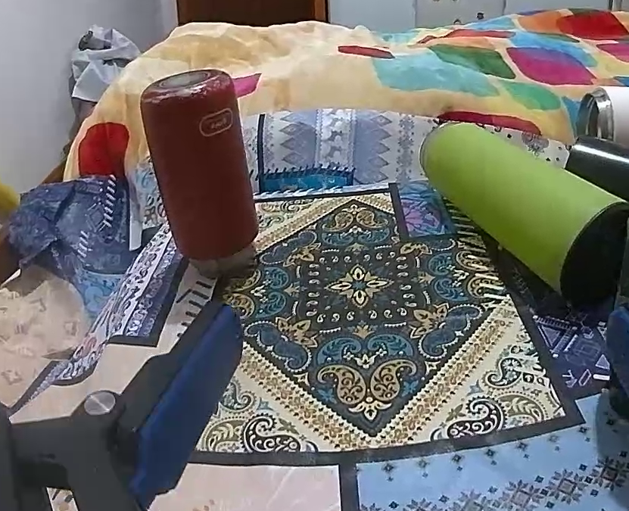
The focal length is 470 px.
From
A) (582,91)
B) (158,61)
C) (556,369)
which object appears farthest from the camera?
(158,61)

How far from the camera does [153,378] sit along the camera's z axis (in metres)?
0.089

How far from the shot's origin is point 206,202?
0.273 meters

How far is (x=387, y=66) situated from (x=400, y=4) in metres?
1.553

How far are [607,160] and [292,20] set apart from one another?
102.36 inches

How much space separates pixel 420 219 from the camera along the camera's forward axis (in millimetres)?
338

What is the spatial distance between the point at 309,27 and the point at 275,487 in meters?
1.012

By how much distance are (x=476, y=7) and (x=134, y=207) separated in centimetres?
152.8

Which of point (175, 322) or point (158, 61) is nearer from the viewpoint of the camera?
point (175, 322)

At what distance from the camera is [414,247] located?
311 mm

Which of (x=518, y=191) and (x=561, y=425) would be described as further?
(x=518, y=191)

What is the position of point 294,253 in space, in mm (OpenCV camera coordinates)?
(-14, -1, 324)

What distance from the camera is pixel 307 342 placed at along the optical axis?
0.829ft

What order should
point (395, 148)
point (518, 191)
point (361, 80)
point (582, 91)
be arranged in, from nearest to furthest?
point (518, 191), point (395, 148), point (361, 80), point (582, 91)

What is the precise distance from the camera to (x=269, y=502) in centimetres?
17.6

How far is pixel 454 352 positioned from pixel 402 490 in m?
0.083

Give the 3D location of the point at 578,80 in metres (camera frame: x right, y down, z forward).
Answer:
(0.461, -0.304, 0.684)

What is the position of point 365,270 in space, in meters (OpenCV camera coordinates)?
(0.033, 0.010, 0.298)

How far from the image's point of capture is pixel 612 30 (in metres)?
0.868

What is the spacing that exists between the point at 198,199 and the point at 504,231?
0.183 meters

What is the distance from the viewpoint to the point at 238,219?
29.0 centimetres

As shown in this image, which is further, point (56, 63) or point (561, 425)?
point (56, 63)

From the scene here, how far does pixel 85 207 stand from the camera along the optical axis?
0.627m
